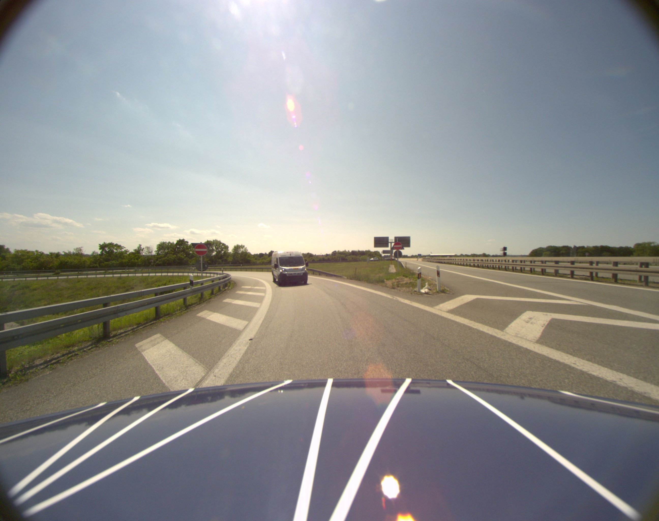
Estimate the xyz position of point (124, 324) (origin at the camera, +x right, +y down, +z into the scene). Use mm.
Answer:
(-6257, 1864, 7023)

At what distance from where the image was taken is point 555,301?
7.29 metres

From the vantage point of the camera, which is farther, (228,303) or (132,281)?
(132,281)

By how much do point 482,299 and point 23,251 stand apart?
380 ft

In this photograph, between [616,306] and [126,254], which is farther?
[126,254]

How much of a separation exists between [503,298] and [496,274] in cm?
1159

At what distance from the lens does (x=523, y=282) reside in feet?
39.8

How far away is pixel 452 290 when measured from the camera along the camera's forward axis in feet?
33.6

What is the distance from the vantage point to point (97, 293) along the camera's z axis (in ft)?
127

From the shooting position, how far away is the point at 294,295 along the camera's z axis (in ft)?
39.1

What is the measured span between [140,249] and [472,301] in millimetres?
98496

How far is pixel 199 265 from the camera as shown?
6482cm

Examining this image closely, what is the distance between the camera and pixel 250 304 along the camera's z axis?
9.90m

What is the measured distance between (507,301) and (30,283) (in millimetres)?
75943

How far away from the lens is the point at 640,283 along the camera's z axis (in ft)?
36.6

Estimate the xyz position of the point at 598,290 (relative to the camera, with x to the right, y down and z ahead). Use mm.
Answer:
(10492, 1086, 9067)

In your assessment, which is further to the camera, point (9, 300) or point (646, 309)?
point (9, 300)

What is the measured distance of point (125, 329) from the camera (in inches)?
265

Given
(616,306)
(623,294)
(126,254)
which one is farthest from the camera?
(126,254)

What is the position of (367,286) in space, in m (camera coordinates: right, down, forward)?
(2.15, 1.36, 13.43)

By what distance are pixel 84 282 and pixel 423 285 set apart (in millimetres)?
64974

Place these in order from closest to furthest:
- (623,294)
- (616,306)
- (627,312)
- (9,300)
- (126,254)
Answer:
(627,312)
(616,306)
(623,294)
(9,300)
(126,254)

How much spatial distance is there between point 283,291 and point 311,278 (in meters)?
7.89
